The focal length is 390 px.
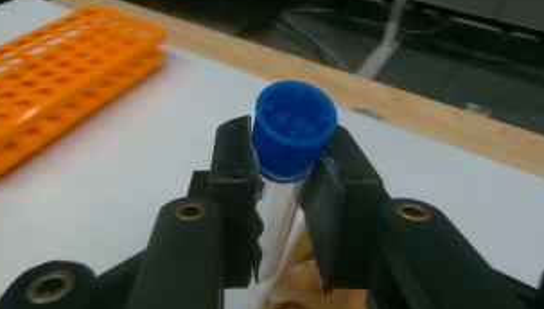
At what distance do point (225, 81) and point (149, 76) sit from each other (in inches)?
3.45

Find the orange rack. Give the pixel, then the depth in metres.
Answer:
(31, 85), 0.341 metres

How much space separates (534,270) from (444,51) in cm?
168.2

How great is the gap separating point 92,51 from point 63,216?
178mm

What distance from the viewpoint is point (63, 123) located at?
0.343m

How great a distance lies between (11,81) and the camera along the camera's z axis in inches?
13.32

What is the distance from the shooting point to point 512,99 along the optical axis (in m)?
1.554

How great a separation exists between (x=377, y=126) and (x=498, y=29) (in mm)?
1870

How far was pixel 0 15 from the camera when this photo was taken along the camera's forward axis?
1.690 feet

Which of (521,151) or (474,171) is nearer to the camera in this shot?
(474,171)

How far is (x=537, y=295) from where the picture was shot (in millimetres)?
63

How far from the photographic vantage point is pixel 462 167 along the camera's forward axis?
14.55 inches

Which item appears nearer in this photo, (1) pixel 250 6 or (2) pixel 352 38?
(1) pixel 250 6

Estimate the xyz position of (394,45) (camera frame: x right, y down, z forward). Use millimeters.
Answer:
(531, -478, 1727)

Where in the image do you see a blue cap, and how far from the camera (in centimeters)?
[295, 126], 8.6 centimeters

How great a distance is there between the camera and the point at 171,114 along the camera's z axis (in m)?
0.392

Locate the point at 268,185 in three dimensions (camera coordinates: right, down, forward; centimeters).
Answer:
(-0.1, 0.7, 9.0)

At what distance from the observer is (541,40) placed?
6.040 ft

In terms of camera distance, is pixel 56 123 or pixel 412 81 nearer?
pixel 56 123
